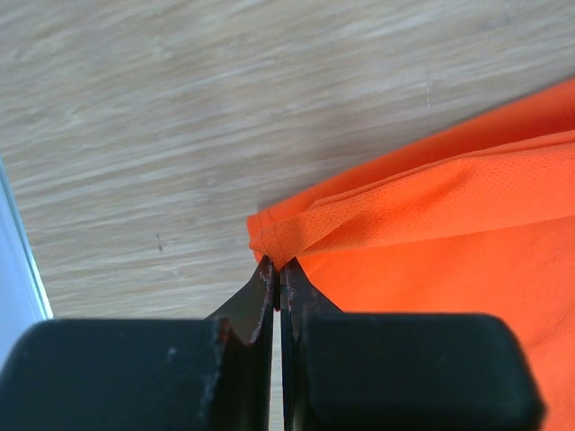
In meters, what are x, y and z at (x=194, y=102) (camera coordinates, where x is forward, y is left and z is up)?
(0.210, 0.056, 0.069)

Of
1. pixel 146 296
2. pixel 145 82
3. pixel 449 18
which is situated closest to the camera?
pixel 449 18

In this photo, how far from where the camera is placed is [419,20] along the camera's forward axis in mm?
176

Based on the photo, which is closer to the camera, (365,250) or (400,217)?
(400,217)

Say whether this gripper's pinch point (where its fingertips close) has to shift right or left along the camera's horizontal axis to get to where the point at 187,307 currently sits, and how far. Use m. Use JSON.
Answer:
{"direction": "left", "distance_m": 0.065}

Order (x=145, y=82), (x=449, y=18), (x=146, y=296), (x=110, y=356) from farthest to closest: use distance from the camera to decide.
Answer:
(x=146, y=296)
(x=145, y=82)
(x=449, y=18)
(x=110, y=356)

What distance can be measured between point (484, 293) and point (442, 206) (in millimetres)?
59

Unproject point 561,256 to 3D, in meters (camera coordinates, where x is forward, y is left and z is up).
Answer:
(0.179, -0.140, -0.020)

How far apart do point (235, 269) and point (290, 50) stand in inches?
5.25

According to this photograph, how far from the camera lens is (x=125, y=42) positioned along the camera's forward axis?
213 mm

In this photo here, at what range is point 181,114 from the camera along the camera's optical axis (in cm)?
21.3

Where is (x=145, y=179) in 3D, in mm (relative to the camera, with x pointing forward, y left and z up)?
(227, 93, 25)

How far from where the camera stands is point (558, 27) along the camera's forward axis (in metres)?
0.164

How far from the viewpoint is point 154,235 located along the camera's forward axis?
0.234 metres

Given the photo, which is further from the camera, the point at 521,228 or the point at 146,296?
the point at 146,296

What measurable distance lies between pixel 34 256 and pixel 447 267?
285mm

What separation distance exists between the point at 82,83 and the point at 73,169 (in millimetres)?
57

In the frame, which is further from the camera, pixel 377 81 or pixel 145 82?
pixel 145 82

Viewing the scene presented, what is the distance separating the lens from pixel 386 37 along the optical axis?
18.0cm

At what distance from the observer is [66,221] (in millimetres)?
248

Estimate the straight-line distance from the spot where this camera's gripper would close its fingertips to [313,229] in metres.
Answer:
0.024

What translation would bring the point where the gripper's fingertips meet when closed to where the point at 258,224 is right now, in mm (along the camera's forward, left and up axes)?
(62, 15, 14)

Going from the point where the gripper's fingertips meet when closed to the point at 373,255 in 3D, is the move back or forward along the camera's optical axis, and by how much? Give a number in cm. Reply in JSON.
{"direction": "forward", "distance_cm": 5.2}

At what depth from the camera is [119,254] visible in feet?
0.796

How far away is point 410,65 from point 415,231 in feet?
0.281

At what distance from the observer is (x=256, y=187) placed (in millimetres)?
211

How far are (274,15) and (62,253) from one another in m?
0.217
